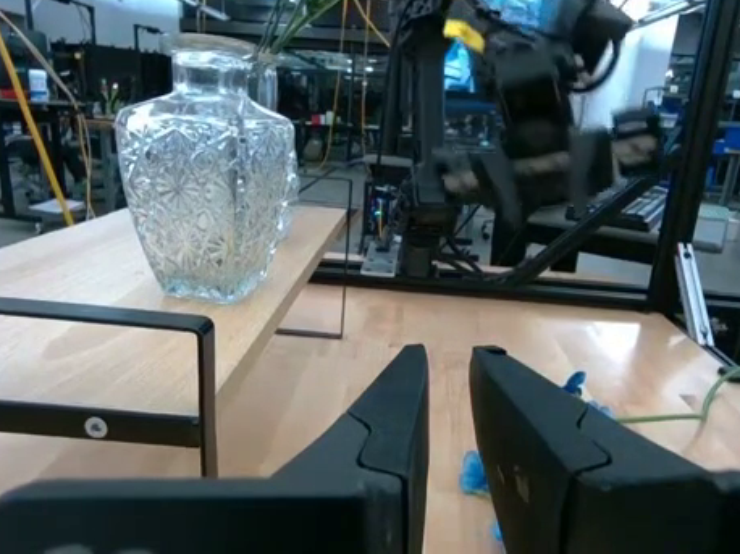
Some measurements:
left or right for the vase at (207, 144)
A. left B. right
A

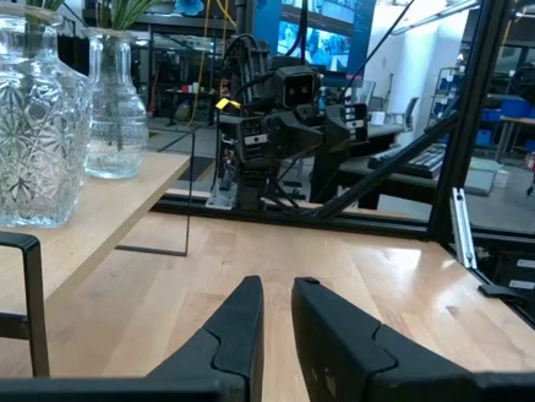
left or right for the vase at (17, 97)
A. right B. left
B

